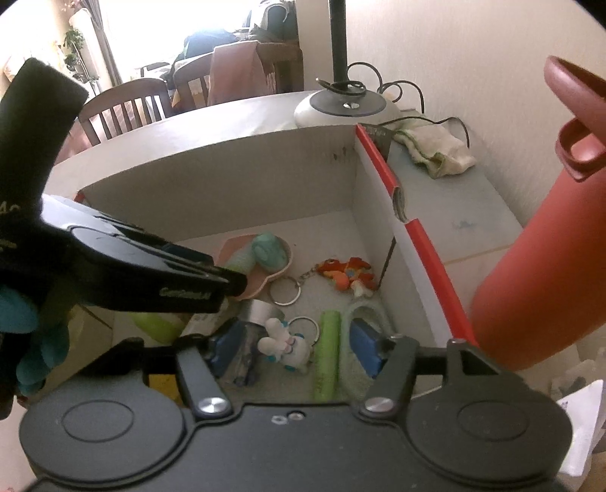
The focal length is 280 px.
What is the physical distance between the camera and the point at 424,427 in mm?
46

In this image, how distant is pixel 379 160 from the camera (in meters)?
0.188

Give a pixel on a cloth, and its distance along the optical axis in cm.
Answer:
[436, 151], 34.2 cm

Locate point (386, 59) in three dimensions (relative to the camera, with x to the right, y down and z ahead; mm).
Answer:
(235, -534, 591)

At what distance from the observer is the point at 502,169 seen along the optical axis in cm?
34.5

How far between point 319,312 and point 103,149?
58.1cm

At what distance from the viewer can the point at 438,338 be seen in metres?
0.130

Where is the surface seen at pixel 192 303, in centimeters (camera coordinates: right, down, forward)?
(-4.5, 1.9, 11.5)

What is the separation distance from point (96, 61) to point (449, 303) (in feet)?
16.693

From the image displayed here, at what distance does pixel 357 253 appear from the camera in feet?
0.884

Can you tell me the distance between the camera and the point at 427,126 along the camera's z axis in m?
0.385

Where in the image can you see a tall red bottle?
(549,265)

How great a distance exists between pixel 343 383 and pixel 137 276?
16.1 cm

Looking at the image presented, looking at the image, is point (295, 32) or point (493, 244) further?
point (295, 32)

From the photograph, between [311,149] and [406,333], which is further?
[311,149]

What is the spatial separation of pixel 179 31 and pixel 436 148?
4.640 meters

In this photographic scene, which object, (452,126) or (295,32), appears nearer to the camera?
(452,126)

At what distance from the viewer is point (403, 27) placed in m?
0.452

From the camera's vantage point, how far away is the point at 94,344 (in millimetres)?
201

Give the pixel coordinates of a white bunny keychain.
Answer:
[284,344]
